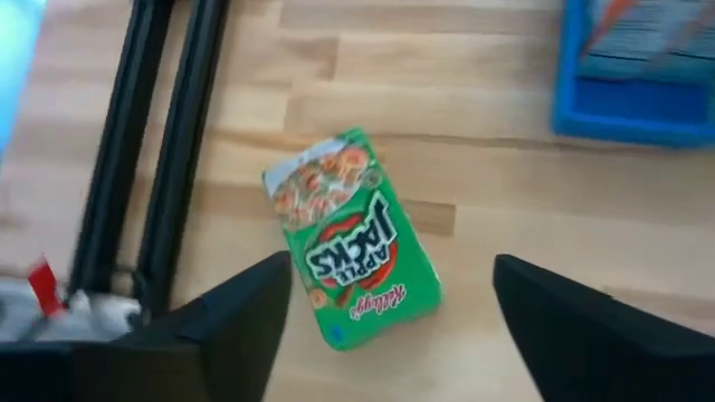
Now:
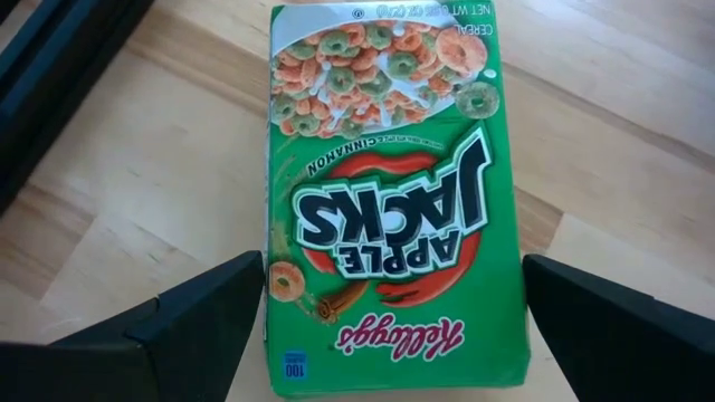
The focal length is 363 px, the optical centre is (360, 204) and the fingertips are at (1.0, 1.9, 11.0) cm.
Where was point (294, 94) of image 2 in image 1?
[287, 211]
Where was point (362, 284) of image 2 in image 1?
[351, 285]
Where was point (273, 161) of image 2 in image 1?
[291, 245]
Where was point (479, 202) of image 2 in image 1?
[389, 226]
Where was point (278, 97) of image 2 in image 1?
[281, 215]
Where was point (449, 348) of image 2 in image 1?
[401, 298]
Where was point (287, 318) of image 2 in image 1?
[325, 313]
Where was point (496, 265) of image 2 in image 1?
[408, 251]
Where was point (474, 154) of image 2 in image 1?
[378, 205]
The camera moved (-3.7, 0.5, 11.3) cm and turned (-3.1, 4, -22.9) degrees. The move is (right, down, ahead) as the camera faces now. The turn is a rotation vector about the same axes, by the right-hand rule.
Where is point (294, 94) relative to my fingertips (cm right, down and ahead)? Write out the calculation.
Same point in image 1: (287, 211)
Lens distortion: small
With the camera's turn undone = (287, 211) rotated by (3.1, -4, 22.9) degrees = (268, 157)
Parallax in y = 157 - 94 = 63 px
Pixels from centre = 157 - 204 = -47 px
Depth = (focal length * move down - pixels from centre * move ahead) / parallax = (363 * 0.5 - (-47) * 11.3) / 63 = (181.5 - (-531.1)) / 63 = 712.6 / 63 = 11.3 cm
Right of the camera = (x - centre x) * depth / focal length = (294 - 360) * 11.3 / 363 = -2.1 cm
Down from the camera = (y - centre y) * depth / focal length = (94 - 204) * 11.3 / 363 = -3.4 cm
Offset = (right, down, depth) - fingertips = (-2.1, -3.4, 11.3) - (1.0, 1.9, 11.0) = (-3.1, -5.3, 0.3) cm
Would closing now pinch that exact spot? no
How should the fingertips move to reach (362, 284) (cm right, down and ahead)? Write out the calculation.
Same point in image 1: (351, 285)
Lens distortion: small
With the camera's turn undone = (351, 285) rotated by (3.1, -4, 22.9) degrees = (300, 251)
Parallax in x = 300 - 362 = -62 px
Pixels from centre = 300 - 360 = -60 px
Depth = (focal length * move right - pixels from centre * move ahead) / parallax = (363 * (-3.7) - (-60) * 11.3) / (-62) = (-1343.1 - (-678)) / (-62) = -665.1 / (-62) = 10.7 cm
Right of the camera = (x - centre x) * depth / focal length = (362 - 360) * 10.7 / 363 = 0.1 cm
Down from the camera = (y - centre y) * depth / focal length = (284 - 204) * 10.7 / 363 = 2.4 cm
Offset = (right, down, depth) - fingertips = (0.1, 2.4, 10.7) - (1.0, 1.9, 11.0) = (-0.9, 0.5, -0.3) cm
Would closing now pinch that exact spot? yes
